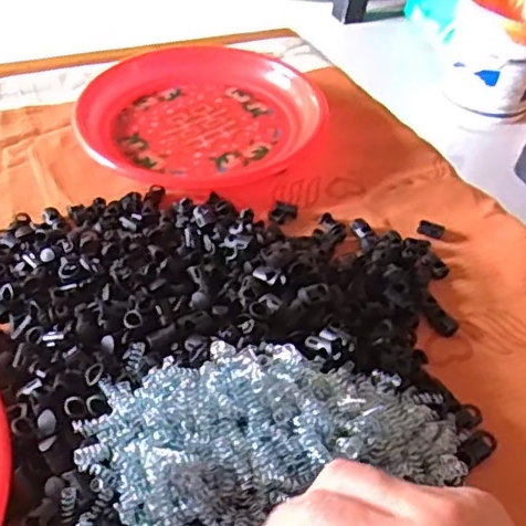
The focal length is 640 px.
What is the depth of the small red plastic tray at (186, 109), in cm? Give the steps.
Endpoints: (73, 117), (328, 117)
Real size ≈ 23.8 cm
Size in the image = 328 - 73 = 255 px
Distance from the camera = focal length * real size / size in the image = 640 * 23.8 / 255 = 59.7 cm
